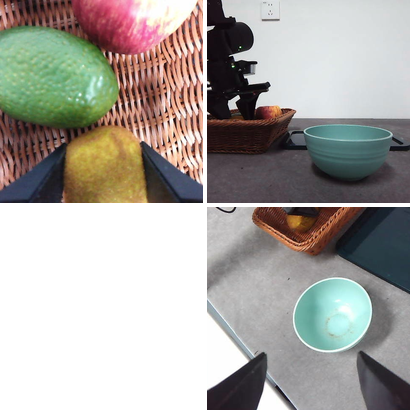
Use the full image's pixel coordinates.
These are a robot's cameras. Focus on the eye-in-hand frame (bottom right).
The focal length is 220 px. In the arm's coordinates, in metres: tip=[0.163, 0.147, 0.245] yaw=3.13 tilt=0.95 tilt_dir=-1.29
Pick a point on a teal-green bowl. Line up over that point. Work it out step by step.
Teal-green bowl: pixel (332, 314)
Going straight down, the gripper lands at: (368, 403)
Gap right in the picture ≈ -0.043 m
Gap up in the picture ≈ 0.142 m
Picture right, in the arm's axes = (cos(yaw), sin(yaw)) = (cos(3.13), sin(3.13)) = (-1.000, 0.012)
Picture up, in the arm's axes = (-sin(yaw), cos(yaw)) = (-0.012, -1.000)
Move = gap right × picture right + gap up × picture up = -0.043 × (-1.000, 0.012) + 0.142 × (-0.012, -1.000) = (0.041, -0.143) m
Goal = tip + move = (0.163, 0.147) + (0.041, -0.143) = (0.204, 0.004) m
Distance to move = √(0.041² + (-0.143)²) = 0.149 m
Lined up before the move (within 0.02 m)? 0.149 ≥ 0.02, so no
